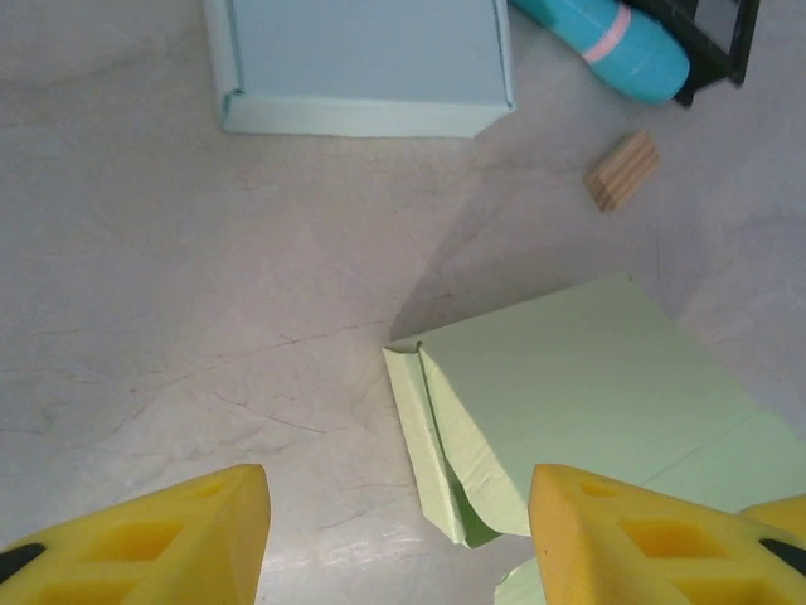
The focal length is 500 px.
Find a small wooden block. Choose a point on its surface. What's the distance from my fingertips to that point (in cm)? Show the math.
Where the fingertips would meet: at (400, 491), depth: about 9.3 cm
Small wooden block: at (621, 169), depth: about 34.0 cm
Forward = object depth - fingertip depth = 34.0 - 9.3 = 24.7 cm
Right of the fingertips: about 15.5 cm
Down from the fingertips: about -12.8 cm
Total distance = sqrt(forward^2 + right^2 + down^2) = sqrt(24.7^2 + 15.5^2 + (-12.8)^2) = 31.8 cm
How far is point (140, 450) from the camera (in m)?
0.223
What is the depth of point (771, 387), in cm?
42.7
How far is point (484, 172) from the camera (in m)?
0.310
